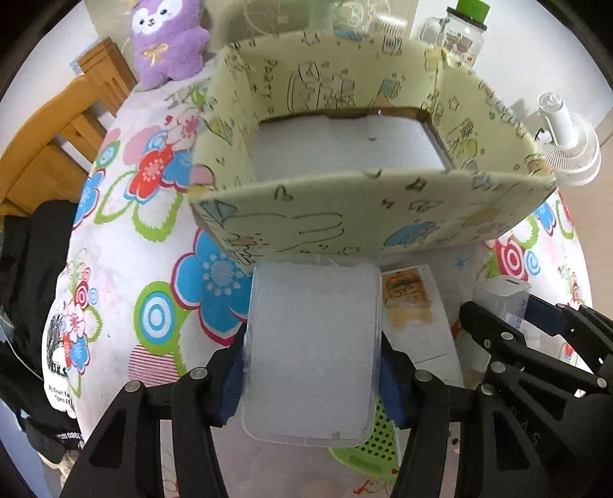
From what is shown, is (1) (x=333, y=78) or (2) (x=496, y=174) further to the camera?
(1) (x=333, y=78)

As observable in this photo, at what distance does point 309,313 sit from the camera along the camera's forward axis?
95mm

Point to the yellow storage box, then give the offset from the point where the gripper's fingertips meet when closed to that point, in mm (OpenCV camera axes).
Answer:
[368, 214], offset (22, -55, -46)

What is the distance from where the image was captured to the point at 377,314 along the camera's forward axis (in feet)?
0.316

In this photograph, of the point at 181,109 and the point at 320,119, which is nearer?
the point at 320,119

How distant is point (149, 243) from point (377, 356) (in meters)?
0.191

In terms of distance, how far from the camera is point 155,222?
172 millimetres

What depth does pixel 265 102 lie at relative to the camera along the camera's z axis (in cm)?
16.1

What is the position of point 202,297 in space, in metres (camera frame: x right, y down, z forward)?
(-0.076, 0.021, 0.156)

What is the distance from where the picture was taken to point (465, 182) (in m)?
0.069

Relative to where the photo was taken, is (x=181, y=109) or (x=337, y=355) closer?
(x=337, y=355)

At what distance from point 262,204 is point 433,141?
21.0 cm

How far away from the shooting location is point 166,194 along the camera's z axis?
18.0cm

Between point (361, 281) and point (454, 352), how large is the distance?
7.5 cm

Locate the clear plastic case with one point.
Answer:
(312, 345)

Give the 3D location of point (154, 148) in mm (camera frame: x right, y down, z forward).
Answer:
(-175, -134, 198)

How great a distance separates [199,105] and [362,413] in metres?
0.330

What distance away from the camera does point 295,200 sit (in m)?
0.070

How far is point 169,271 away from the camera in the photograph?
161mm
